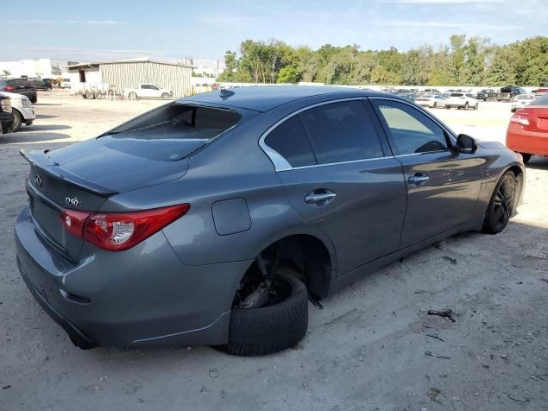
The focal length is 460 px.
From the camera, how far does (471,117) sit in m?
25.9

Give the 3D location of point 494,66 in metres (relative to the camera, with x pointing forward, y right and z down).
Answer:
(72.51, 35.00, -22.08)

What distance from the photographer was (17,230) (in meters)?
3.00

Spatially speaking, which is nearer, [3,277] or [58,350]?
[58,350]

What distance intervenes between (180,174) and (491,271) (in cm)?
304

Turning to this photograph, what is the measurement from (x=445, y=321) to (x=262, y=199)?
1.69 metres

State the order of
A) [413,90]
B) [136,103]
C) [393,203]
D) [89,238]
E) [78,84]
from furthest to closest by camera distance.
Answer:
[413,90], [78,84], [136,103], [393,203], [89,238]

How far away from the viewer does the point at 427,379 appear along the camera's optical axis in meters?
2.64

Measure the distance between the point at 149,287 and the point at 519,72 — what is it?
81.1 meters

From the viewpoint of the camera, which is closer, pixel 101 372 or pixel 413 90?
pixel 101 372

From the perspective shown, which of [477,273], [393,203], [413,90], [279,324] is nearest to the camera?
[279,324]

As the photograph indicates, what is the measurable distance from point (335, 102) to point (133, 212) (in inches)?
69.6

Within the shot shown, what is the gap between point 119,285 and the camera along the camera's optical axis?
2.24 metres

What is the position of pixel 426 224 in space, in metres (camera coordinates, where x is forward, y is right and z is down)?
(3.86, 1.29, 0.16)

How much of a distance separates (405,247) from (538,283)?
1207mm

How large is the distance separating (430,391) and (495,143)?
10.8ft

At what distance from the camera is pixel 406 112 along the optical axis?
391 cm

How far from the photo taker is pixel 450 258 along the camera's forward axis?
4.34 m

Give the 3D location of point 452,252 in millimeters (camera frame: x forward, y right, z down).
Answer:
(4494, 1755, 462)

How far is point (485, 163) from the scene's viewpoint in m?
4.41

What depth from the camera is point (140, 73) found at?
46.4m

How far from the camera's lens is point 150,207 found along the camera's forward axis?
88.5 inches

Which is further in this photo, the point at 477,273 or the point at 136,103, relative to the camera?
the point at 136,103
